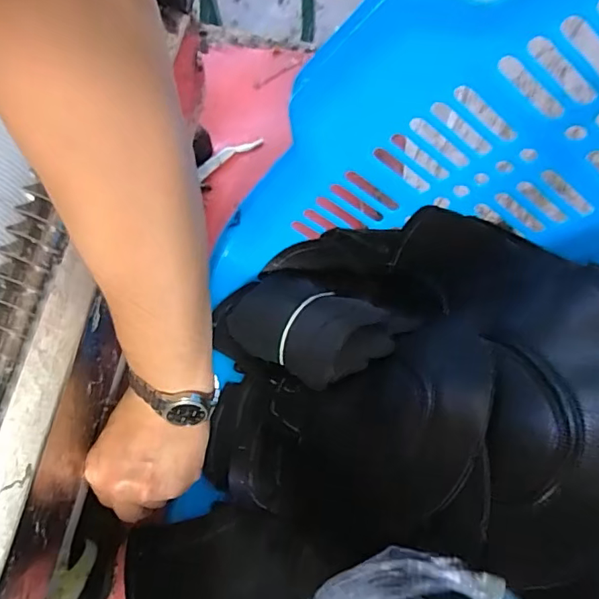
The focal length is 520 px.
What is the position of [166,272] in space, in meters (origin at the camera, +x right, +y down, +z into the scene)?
(-0.063, -0.012, 0.245)

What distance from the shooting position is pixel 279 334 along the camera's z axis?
382 millimetres

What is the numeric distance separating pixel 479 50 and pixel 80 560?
403 mm

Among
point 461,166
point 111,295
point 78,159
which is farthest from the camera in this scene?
point 461,166

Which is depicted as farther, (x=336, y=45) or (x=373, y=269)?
(x=373, y=269)

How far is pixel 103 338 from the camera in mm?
322

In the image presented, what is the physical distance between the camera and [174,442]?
1.047 feet

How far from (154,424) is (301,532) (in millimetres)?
124

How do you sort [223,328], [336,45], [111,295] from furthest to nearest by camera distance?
[223,328]
[336,45]
[111,295]

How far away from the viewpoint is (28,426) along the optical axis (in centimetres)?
26.4

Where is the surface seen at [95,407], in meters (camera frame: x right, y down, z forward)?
(-0.133, 0.070, 0.328)

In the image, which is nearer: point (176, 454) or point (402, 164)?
point (176, 454)

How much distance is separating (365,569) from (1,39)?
25.5cm

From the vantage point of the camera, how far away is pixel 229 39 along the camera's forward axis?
0.586 metres

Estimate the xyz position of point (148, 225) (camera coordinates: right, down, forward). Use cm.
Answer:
(-6.6, -3.1, 22.7)

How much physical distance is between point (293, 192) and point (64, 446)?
0.232m

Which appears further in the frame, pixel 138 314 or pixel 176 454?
pixel 176 454

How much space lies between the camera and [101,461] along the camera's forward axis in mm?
311

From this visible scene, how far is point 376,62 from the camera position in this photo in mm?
298

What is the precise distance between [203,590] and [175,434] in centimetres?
10.6

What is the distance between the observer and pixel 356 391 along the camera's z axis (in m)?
0.344

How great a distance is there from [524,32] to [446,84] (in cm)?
4.5

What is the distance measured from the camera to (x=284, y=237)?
1.373 ft
